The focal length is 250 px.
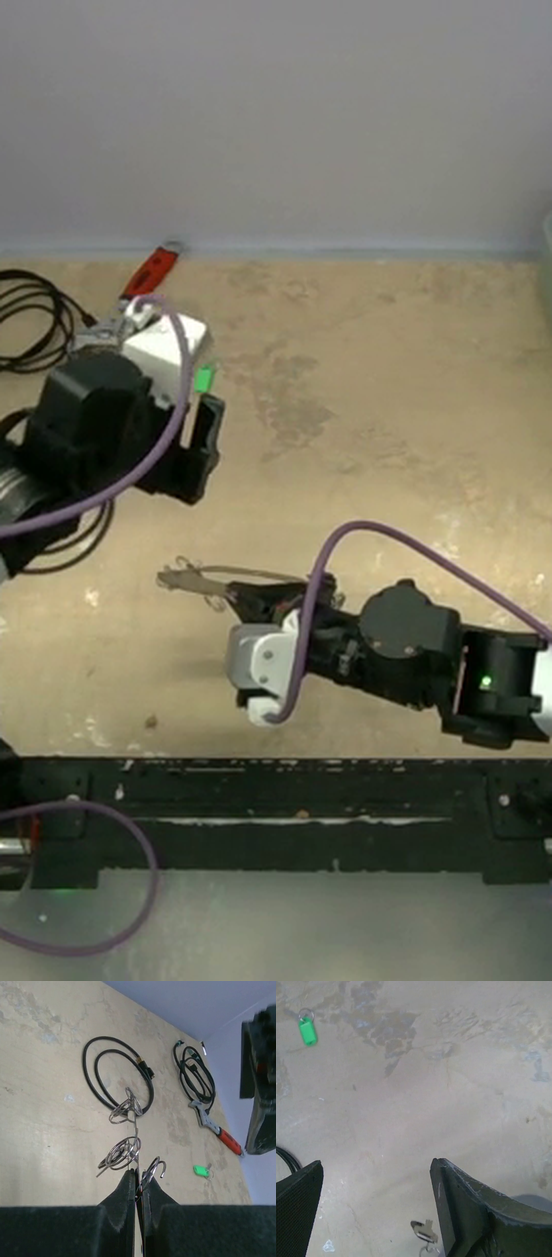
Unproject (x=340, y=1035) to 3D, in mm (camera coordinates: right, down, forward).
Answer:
(-119, -134, 390)

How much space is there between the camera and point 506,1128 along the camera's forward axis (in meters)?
0.395

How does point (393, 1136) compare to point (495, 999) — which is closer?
point (393, 1136)

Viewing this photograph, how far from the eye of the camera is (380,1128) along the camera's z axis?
0.372m

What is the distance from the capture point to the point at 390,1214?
0.353 metres

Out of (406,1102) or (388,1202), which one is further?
(406,1102)

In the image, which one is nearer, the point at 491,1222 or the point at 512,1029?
the point at 491,1222

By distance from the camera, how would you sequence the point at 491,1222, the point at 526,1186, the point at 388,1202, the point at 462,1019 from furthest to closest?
the point at 462,1019 → the point at 526,1186 → the point at 388,1202 → the point at 491,1222

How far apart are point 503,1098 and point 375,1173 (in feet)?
0.761

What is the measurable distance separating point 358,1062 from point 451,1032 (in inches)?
6.34

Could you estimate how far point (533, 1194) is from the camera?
1.255 feet

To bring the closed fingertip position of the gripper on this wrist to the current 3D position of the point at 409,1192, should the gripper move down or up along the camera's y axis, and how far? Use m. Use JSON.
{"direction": "down", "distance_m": 0.082}

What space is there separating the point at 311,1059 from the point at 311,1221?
31.5cm

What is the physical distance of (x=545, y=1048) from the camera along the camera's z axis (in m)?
0.427

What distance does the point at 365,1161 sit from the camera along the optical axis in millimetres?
361

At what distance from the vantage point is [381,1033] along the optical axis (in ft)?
1.309

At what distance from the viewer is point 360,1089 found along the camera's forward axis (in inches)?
14.92

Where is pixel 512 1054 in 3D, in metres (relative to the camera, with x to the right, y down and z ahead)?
(0.160, -0.105, 0.418)

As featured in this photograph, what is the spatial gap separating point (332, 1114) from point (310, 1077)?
2.69 inches

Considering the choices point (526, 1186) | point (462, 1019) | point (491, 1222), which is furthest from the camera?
point (462, 1019)

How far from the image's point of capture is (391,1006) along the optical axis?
410 mm

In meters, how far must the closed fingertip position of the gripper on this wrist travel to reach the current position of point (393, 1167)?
0.223

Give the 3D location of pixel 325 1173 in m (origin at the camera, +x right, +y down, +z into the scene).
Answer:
(-0.130, 0.080, 0.351)

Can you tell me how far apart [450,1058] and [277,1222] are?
0.364 metres

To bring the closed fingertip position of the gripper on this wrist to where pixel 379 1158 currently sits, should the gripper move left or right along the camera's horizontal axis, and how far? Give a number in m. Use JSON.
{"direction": "left", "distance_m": 0.031}

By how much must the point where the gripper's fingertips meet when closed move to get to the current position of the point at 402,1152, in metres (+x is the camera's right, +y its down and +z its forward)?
(0.002, 0.024, 0.223)

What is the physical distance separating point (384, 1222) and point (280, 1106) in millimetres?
234
